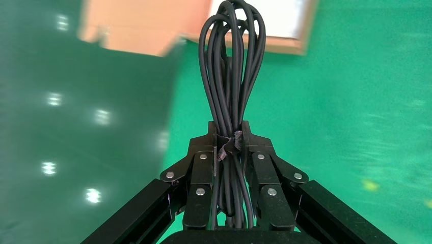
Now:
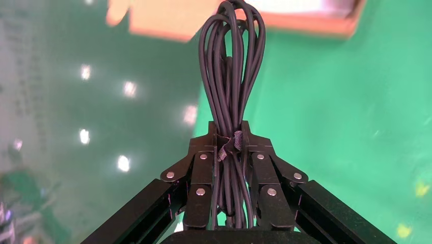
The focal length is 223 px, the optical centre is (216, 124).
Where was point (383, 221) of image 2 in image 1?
hidden
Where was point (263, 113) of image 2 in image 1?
hidden
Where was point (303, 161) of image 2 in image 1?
hidden
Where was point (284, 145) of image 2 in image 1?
hidden
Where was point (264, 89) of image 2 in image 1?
hidden
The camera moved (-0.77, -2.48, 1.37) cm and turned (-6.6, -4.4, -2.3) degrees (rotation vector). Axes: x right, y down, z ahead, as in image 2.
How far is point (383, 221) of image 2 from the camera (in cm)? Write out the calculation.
Match in image 1: hidden, so can't triangulate
Depth ≈ 28.7 cm
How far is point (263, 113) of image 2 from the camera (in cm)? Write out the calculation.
Match in image 1: hidden, so can't triangulate
Depth ≈ 34.2 cm
